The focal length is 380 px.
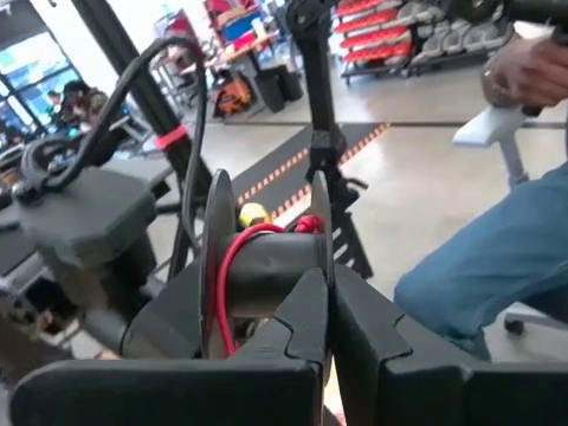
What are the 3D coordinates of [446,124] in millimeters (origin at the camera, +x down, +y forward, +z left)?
(-591, 2538, -1093)

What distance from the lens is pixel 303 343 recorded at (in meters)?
0.061

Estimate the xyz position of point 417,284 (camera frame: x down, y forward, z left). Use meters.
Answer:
(0.130, 0.685, -0.241)

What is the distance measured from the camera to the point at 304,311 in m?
0.074

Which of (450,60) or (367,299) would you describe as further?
(450,60)

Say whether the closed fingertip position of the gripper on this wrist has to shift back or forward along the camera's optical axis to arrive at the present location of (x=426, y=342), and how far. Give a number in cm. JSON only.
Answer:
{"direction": "back", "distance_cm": 4.7}

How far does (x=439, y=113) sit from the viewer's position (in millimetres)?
2703

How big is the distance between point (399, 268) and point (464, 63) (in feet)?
8.219

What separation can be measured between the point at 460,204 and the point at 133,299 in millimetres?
1866

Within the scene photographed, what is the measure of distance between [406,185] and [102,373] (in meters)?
2.248

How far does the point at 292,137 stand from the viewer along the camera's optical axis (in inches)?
143.80

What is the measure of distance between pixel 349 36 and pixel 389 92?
2.748ft

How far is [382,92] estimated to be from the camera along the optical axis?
356.3cm

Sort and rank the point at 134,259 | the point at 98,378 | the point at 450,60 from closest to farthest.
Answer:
the point at 98,378
the point at 134,259
the point at 450,60

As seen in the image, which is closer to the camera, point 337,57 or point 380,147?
point 380,147

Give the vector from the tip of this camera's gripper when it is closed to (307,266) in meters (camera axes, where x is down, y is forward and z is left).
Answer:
(-0.004, 0.006, 0.006)

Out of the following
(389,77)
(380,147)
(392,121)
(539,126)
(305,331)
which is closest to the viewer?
(305,331)

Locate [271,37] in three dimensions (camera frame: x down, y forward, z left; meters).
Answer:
(-2.224, 4.867, 0.154)

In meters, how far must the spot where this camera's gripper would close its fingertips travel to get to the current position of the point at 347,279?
0.017

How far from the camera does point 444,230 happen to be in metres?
1.733

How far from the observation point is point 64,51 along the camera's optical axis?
169.59 inches

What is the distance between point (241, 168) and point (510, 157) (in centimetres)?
278.1

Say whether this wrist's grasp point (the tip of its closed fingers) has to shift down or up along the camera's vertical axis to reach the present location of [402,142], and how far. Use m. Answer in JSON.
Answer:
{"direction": "up", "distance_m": 0.500}

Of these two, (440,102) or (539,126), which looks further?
(440,102)

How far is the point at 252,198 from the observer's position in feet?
9.575

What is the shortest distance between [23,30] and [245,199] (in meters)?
3.623

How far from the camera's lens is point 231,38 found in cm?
481.2
